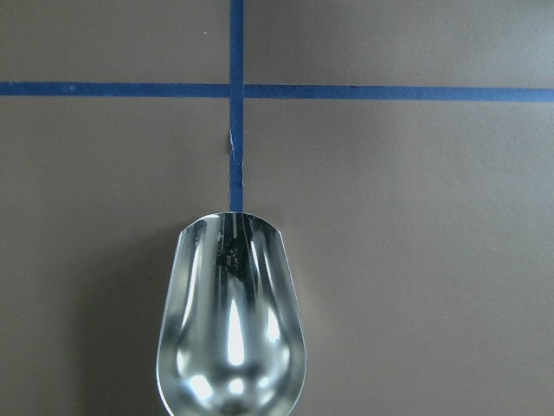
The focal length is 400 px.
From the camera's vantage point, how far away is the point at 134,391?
0.297 m

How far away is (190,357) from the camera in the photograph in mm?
266

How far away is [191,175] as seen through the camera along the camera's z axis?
0.294 meters

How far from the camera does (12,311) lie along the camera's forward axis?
29.2cm

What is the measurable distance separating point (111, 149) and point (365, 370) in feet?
0.826

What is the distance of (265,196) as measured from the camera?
0.977ft

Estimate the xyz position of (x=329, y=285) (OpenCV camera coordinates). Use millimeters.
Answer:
(39, 59, 302)

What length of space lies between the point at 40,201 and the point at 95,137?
62 mm

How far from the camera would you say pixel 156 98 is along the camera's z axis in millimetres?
292

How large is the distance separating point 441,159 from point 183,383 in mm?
243

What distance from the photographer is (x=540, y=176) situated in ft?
1.007

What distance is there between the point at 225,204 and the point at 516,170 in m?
0.223

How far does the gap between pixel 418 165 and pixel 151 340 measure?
9.39 inches

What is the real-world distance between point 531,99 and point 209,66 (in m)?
0.244

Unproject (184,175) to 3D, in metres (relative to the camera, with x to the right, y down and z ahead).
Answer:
(-0.069, -0.023, 0.294)

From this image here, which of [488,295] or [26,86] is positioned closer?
[26,86]

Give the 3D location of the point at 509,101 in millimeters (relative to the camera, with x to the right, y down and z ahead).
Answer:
(176, -80, 304)

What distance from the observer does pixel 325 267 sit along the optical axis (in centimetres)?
30.1

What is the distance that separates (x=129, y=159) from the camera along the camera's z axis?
0.292 metres
